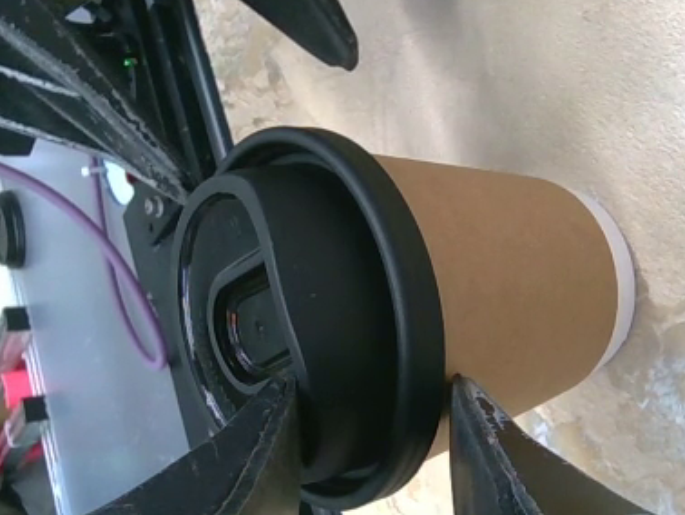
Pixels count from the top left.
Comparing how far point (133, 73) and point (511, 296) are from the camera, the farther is point (133, 73).
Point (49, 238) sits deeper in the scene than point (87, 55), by 55.8 cm.
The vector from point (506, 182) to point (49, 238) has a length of 64.3 cm.
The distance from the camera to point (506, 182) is 18.1 cm.
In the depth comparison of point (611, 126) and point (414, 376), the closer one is point (414, 376).
